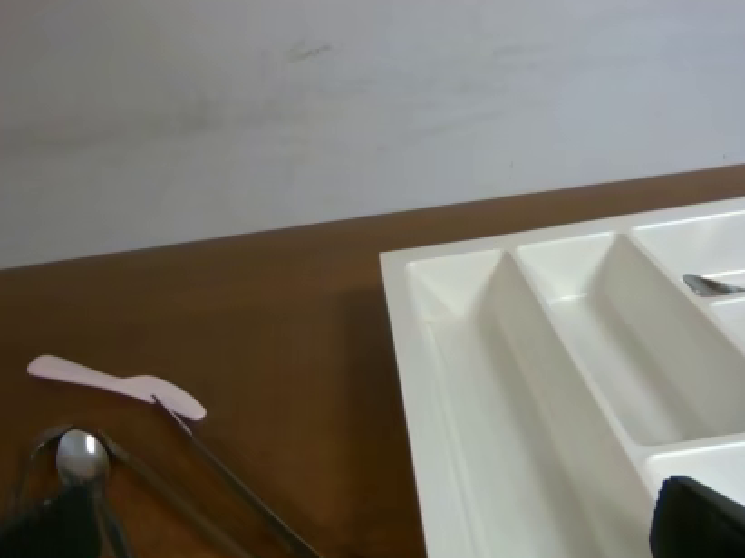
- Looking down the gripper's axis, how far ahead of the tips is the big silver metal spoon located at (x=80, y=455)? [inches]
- 7.8 in.
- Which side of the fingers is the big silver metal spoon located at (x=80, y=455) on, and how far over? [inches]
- 6.9 in to the left or so.
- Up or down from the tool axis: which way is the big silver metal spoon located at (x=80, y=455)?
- It's down in the gripper's frame.
